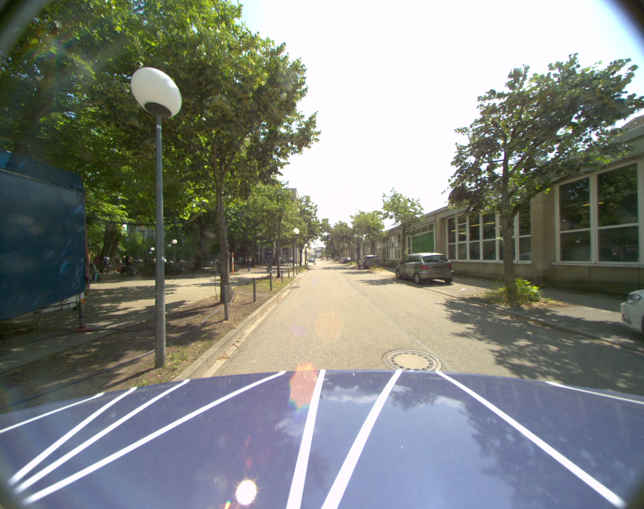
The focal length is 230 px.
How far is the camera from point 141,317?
5958mm

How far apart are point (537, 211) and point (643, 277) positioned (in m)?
3.62

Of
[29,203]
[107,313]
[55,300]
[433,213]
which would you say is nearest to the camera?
[29,203]

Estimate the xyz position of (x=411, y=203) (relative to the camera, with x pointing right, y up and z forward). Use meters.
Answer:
(6.52, 3.93, 16.66)

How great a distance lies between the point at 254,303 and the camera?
708 cm

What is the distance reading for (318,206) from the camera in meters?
33.4

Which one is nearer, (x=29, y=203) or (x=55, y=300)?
(x=29, y=203)

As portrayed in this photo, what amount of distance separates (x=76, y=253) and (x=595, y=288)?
14084 millimetres

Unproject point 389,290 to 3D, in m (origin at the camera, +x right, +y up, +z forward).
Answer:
(3.04, -1.54, 10.30)

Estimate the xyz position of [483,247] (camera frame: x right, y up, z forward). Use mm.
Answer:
(9105, 549, 12852)

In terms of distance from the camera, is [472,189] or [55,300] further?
[472,189]

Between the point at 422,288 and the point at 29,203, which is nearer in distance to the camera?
the point at 29,203

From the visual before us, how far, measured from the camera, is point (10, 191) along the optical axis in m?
3.41

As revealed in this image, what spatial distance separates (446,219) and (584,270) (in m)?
9.17

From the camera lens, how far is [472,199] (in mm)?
8409

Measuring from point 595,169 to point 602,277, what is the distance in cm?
342

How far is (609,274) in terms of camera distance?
711 centimetres

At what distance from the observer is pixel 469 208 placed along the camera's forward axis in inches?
334

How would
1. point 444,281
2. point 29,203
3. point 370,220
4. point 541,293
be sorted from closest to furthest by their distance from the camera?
point 29,203 < point 541,293 < point 444,281 < point 370,220

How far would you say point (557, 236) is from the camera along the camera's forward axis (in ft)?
28.8

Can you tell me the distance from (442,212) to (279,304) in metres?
13.6

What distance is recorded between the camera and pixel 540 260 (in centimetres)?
900

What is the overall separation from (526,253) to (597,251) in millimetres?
3084
